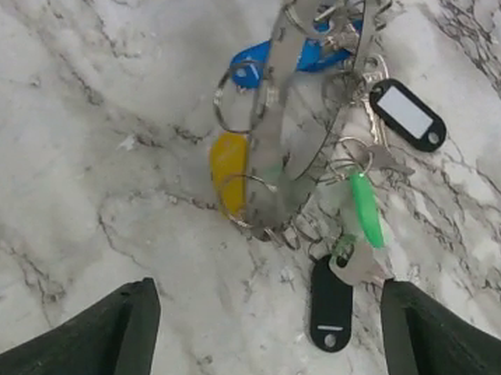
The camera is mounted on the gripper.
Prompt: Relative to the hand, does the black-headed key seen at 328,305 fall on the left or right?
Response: right

